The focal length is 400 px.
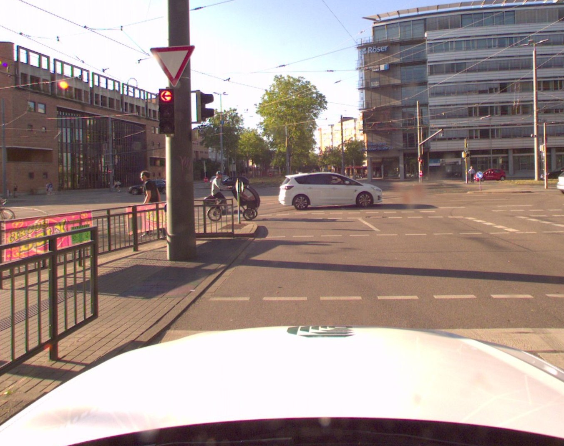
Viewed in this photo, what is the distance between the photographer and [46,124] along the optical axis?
200 feet

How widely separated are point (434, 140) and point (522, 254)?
5480 centimetres

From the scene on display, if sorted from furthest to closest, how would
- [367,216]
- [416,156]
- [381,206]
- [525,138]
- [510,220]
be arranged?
[416,156] → [525,138] → [381,206] → [367,216] → [510,220]

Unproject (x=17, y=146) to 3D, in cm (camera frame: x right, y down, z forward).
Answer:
(-3499, -1032, 5631)

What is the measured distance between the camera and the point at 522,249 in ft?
25.6

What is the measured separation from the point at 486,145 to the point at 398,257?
56575mm

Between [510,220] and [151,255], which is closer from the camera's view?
[151,255]

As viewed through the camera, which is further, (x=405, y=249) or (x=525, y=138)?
(x=525, y=138)

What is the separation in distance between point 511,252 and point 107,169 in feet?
207

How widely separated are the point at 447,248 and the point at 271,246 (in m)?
3.68

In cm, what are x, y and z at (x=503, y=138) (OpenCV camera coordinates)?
(3206, -1191, 5476)

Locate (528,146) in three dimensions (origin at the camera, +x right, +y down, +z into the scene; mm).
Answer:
(35488, -10609, 54351)

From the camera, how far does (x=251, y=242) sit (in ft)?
31.8

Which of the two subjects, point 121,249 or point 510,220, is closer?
point 121,249

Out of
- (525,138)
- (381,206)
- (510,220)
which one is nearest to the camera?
(510,220)

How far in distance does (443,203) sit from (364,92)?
47912mm

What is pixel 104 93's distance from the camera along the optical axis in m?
72.8

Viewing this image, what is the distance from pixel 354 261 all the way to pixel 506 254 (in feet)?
9.28

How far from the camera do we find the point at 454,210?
15482mm

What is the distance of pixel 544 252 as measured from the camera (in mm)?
7388

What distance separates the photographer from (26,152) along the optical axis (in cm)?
6161

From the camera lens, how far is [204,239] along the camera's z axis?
10142 millimetres

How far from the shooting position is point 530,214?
535 inches
